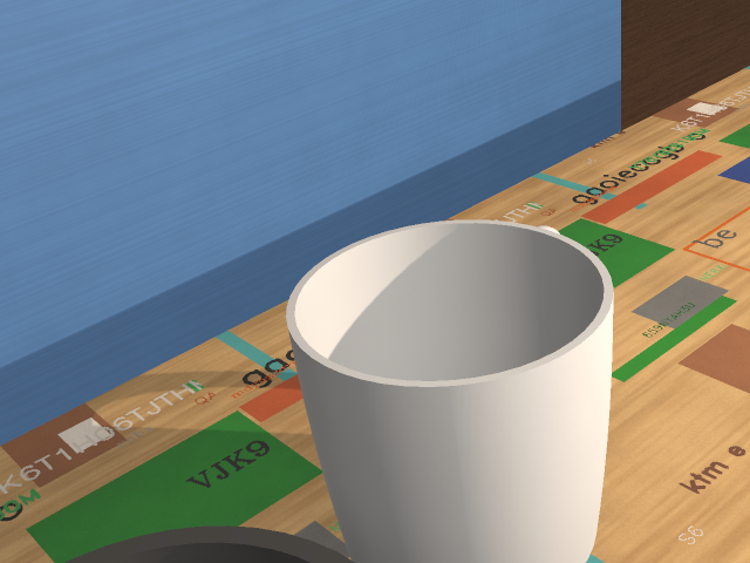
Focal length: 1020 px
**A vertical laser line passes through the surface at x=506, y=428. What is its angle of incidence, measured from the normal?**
88 degrees.

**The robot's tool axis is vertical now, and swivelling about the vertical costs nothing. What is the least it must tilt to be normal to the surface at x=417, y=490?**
87 degrees.

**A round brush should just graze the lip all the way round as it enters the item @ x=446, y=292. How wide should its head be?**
8.7 centimetres.

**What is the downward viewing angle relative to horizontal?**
29 degrees.

